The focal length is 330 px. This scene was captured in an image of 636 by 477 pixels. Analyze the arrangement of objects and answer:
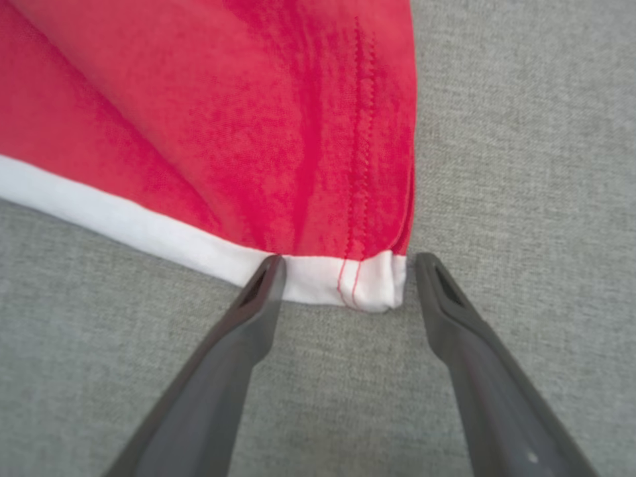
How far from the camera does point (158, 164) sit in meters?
0.108

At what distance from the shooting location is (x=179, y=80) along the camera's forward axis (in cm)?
10.8

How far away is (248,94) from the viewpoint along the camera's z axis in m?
0.107

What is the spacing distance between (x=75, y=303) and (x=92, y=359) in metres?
0.018

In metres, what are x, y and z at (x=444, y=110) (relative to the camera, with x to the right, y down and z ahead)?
(0.043, -0.043, 0.109)

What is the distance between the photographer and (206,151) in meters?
0.105

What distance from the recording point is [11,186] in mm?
108

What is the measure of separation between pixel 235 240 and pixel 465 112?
0.286 feet

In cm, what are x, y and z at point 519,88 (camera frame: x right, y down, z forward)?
(7.1, -5.3, 11.0)

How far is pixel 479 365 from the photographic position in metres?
0.066

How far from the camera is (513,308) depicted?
9.4 cm

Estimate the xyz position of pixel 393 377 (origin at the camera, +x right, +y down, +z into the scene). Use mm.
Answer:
(22, 40, 92)

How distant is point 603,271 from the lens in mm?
95

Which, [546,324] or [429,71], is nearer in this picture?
[546,324]

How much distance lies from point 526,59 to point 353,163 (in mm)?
80

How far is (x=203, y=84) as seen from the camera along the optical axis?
10.8 centimetres

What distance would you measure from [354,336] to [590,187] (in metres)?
0.091

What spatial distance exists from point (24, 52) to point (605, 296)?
21.2 centimetres
